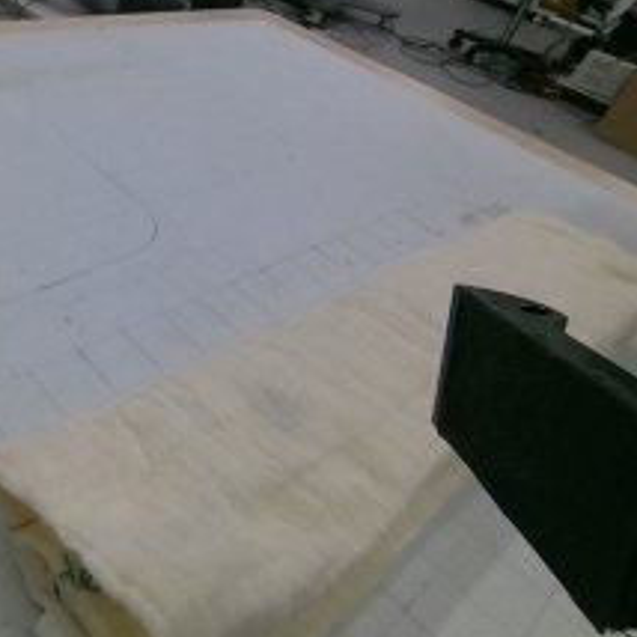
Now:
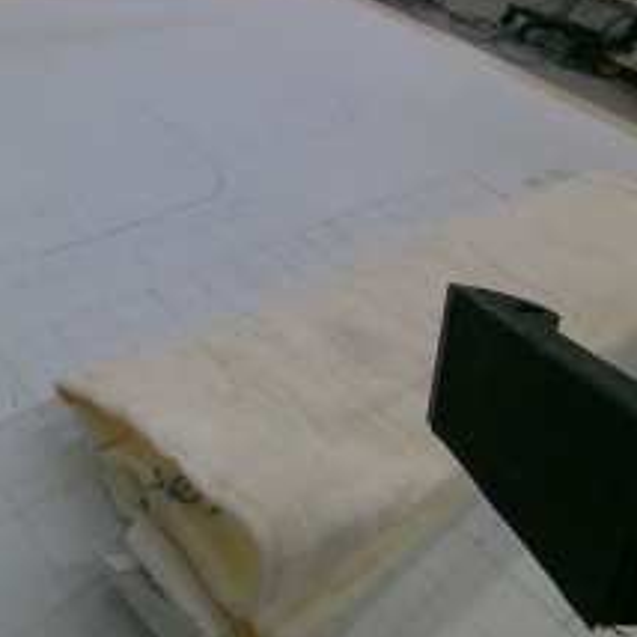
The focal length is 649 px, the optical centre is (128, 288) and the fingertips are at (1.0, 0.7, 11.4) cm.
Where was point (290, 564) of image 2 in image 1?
out of view
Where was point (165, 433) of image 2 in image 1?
[70, 521]
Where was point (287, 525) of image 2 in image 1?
[189, 622]
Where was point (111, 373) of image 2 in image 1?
[23, 452]
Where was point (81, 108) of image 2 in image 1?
[19, 156]
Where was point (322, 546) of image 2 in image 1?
out of view
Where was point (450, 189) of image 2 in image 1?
[386, 229]
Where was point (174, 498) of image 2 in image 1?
[82, 587]
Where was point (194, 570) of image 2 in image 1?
out of view
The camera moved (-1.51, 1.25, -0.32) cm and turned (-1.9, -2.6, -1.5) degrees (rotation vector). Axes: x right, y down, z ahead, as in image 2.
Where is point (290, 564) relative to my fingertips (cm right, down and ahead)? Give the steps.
In image 1: out of view, so can't triangulate
Depth by eye: about 12.7 cm
Right of the camera = (x - centre x) * depth / focal length = (290 - 128) * 12.7 / 649 = 3.2 cm
Down from the camera = (y - centre y) * depth / focal length = (564 - 288) * 12.7 / 649 = 5.4 cm
Offset = (right, down, depth) - fingertips = (3.2, 5.4, 12.7) - (1.0, 0.7, 11.4) = (2.2, 4.7, 1.3) cm
Is that point where the fingertips would close? no
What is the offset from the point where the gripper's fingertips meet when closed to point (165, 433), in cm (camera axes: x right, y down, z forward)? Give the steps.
In image 1: (70, 521)
Lens distortion: small
With the camera's turn undone = (70, 521) rotated by (1.9, 2.6, 1.5) degrees = (94, 495)
Disparity in x = 94 - 165 = -71 px
Pixels from centre = 94 - 128 = -34 px
Depth = (focal length * move right - pixels from centre * move ahead) / disparity = (649 * (-1.51) - (-34) * (-0.32)) / (-71) = (-979.99 - 10.88) / (-71) = -990.87 / (-71) = 14.0 cm
Right of the camera = (x - centre x) * depth / focal length = (165 - 128) * 14.0 / 649 = 0.8 cm
Down from the camera = (y - centre y) * depth / focal length = (433 - 288) * 14.0 / 649 = 3.1 cm
Offset = (right, down, depth) - fingertips = (0.8, 3.1, 14.0) - (1.0, 0.7, 11.4) = (-0.2, 2.4, 2.6) cm
Is that point where the fingertips would close? no
